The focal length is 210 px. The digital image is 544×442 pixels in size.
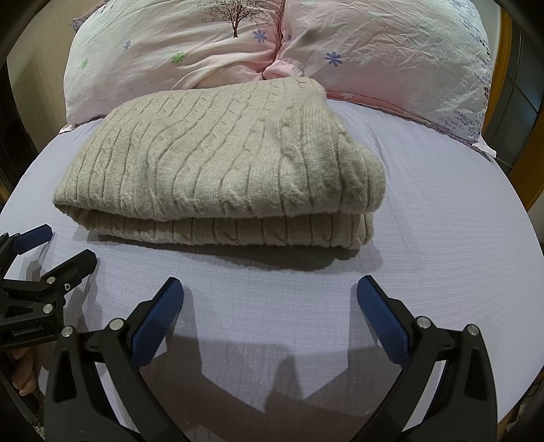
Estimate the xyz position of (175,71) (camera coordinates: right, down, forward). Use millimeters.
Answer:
(-151, -242, 238)

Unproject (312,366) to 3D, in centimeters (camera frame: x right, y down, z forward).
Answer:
(2.0, 6.8, 8.2)

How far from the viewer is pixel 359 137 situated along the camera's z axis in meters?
0.19

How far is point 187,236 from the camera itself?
110 millimetres

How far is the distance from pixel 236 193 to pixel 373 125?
0.750ft

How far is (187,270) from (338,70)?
0.32 meters

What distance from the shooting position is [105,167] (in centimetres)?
9.5

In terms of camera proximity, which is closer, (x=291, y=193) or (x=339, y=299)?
(x=291, y=193)

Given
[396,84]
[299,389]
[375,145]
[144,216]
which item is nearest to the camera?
[299,389]

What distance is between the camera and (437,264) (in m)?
0.11

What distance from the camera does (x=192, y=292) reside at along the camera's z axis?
103 millimetres

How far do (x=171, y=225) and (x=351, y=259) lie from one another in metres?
0.11

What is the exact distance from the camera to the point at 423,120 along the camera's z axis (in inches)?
10.30

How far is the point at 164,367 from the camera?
78 millimetres

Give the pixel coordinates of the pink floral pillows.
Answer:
(374, 51)

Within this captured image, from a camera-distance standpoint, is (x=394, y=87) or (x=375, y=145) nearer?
(x=375, y=145)

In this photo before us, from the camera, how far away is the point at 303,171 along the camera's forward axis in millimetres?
79

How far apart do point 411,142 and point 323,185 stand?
0.23 meters
